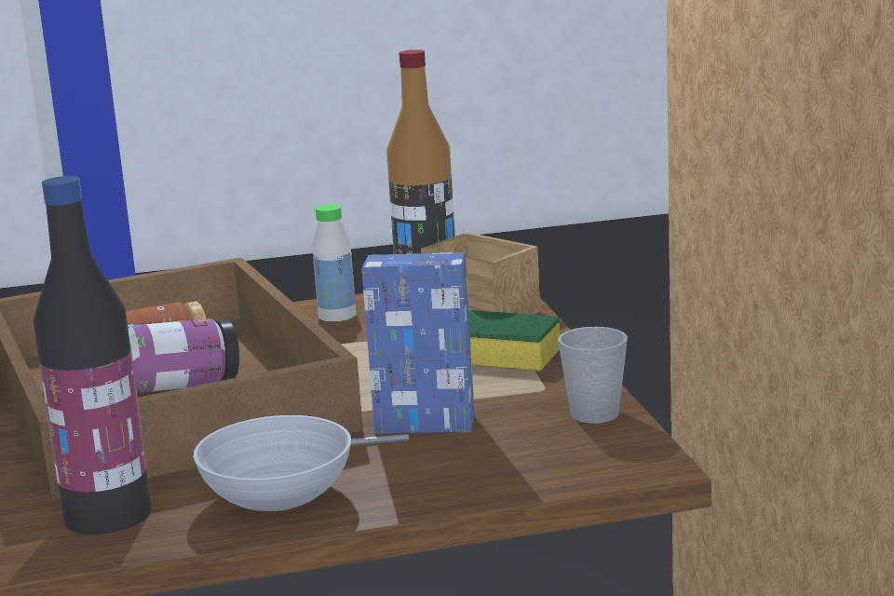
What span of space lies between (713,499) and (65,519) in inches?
35.96

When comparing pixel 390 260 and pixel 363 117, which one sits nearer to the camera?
pixel 390 260

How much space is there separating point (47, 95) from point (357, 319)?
2747 millimetres

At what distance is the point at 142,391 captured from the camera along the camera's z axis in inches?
60.88

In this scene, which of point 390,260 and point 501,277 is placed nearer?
point 390,260

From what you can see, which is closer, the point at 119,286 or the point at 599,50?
the point at 119,286

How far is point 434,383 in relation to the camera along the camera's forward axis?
1427mm

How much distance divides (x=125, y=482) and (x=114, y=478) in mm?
12

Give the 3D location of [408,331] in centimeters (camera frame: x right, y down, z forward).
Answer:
(-3.6, 3.2, 141.3)

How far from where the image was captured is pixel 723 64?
1707 millimetres

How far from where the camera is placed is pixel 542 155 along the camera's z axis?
15.099ft

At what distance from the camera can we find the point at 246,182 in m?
4.442

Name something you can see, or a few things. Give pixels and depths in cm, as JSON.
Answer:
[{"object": "bottle", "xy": [332, 265], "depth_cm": 175.4}, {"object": "hex key", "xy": [379, 440], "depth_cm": 142.6}]

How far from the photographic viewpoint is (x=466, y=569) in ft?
8.591

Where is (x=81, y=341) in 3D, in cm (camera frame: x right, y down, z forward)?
(-29.9, 3.5, 122.5)

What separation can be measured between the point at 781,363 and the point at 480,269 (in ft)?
1.146

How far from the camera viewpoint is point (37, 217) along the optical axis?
171.22 inches

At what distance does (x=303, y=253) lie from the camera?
454.2cm
